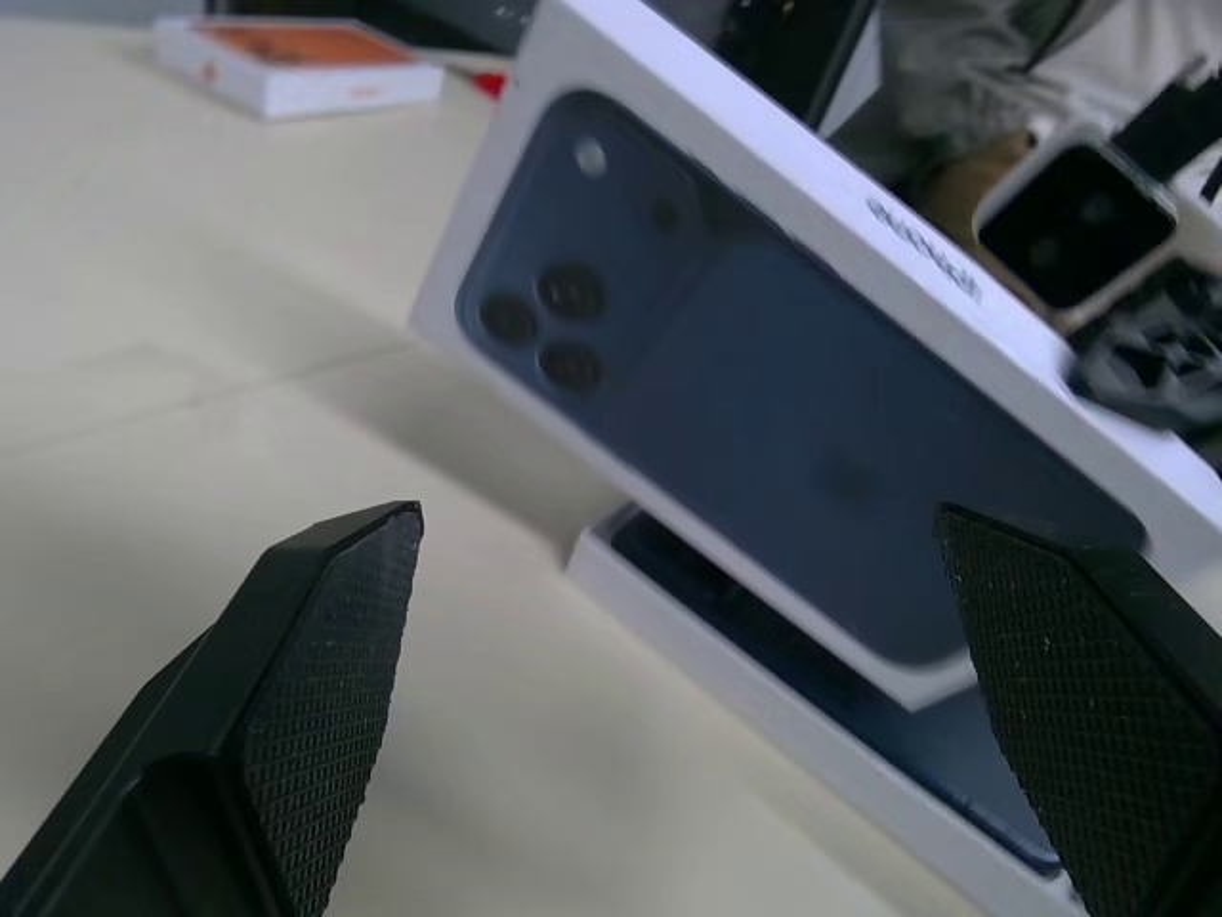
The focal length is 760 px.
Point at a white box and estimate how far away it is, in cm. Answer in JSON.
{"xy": [287, 67], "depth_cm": 48.9}
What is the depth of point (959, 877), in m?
0.216
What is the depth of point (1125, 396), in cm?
16.7
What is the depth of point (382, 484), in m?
0.271
